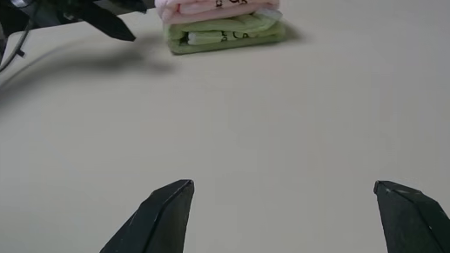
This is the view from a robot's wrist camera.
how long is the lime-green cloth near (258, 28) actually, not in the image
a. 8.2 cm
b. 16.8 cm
b
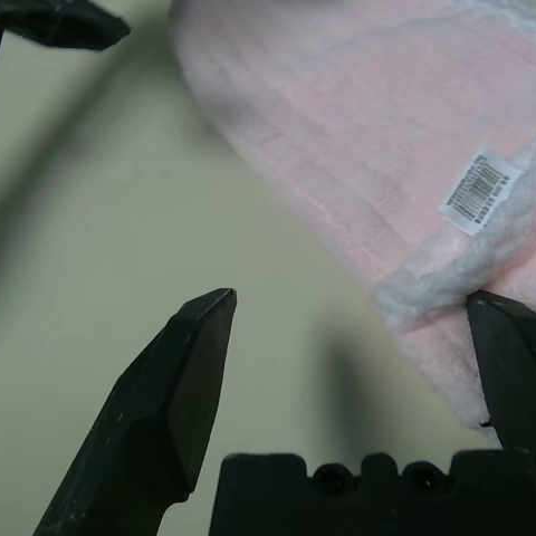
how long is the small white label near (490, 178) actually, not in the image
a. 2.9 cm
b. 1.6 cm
a
